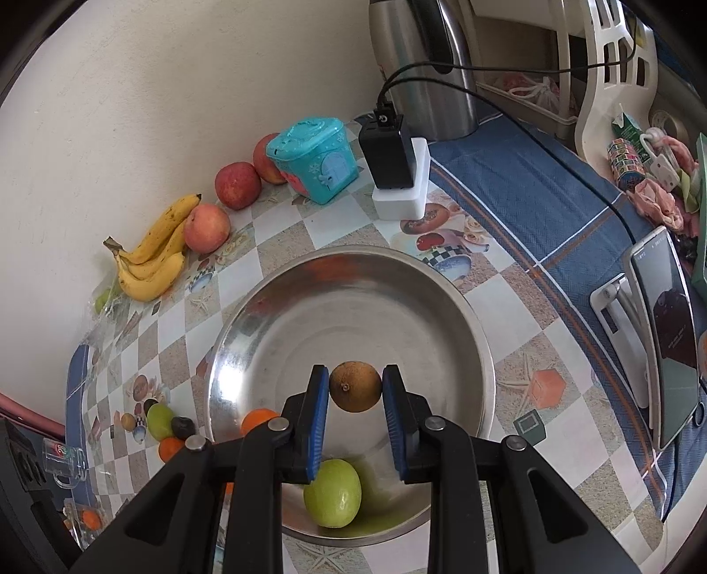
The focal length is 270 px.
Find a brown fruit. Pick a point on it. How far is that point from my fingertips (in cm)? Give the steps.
Where the fingertips would meet: at (354, 378), depth: about 12.9 cm
Brown fruit: at (354, 381), depth: about 11.6 cm
Ahead = object depth - fingertip depth = 11.6 - 12.9 = -1.3 cm
Right of the fingertips: about 0.0 cm
Down from the fingertips: about -0.2 cm
Distance = sqrt(ahead^2 + right^2 + down^2) = sqrt((-1.3)^2 + 0.0^2 + (-0.2)^2) = 1.3 cm
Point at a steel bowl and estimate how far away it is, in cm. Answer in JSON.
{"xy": [374, 305], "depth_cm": 23.2}
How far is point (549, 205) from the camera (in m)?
0.216
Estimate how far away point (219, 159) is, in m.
0.381
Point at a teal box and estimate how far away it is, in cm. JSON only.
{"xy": [313, 154], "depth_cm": 25.5}
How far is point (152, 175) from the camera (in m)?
0.343
